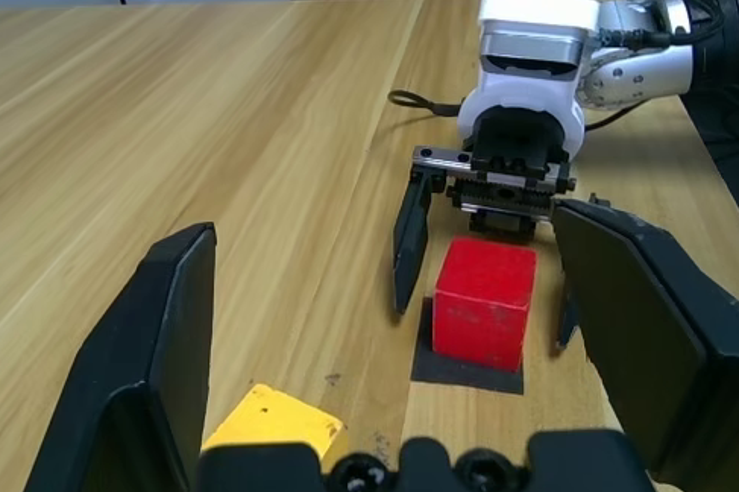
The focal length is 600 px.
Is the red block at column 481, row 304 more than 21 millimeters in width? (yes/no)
Yes
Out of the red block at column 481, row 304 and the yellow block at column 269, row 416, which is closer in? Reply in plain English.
Out of the red block at column 481, row 304 and the yellow block at column 269, row 416, closest to the camera is the yellow block.
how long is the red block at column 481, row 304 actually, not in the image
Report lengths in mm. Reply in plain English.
The maximum extent of the red block at column 481, row 304 is roughly 55 millimeters.
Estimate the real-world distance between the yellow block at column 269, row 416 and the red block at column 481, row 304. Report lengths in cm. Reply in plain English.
A string stretched from the yellow block at column 269, row 416 to the red block at column 481, row 304 would measure 10.2 centimeters.
